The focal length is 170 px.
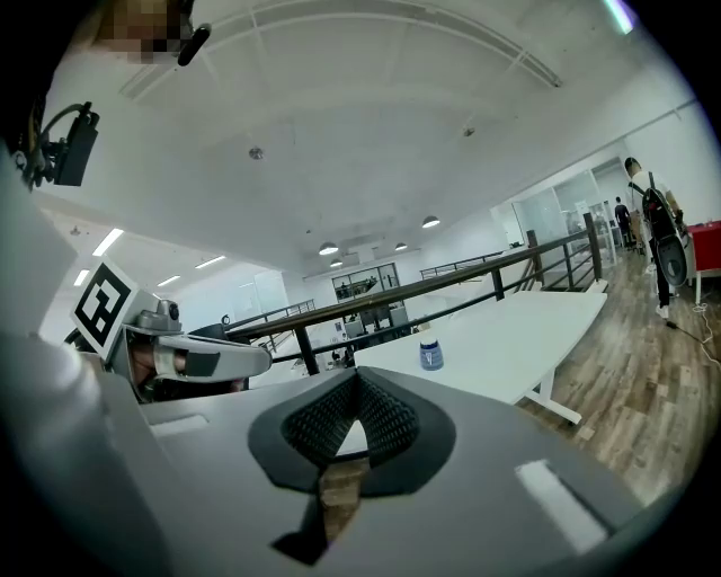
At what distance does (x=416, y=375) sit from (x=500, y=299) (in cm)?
104.4

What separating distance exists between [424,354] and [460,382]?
14.3 centimetres

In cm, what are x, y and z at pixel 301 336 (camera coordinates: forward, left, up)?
(94.9, 34.7, -29.9)

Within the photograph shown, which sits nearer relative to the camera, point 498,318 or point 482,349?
point 482,349

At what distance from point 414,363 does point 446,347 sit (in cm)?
16.0

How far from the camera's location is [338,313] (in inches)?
37.57

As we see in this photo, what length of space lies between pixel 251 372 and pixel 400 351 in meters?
0.697

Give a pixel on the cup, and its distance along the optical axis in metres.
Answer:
(430,354), 0.502 metres

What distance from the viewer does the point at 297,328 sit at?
948mm

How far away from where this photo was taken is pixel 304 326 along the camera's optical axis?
37.37 inches

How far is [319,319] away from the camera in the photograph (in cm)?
95.2

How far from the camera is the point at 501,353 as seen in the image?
0.444 m

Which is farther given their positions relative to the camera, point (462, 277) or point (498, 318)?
point (462, 277)

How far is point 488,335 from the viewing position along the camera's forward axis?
0.592m

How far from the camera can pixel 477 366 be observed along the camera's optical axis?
0.437 metres

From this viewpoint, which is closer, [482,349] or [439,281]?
[482,349]

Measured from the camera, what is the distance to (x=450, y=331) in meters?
0.759

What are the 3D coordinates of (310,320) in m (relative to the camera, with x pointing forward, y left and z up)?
(0.946, 0.287, -0.202)
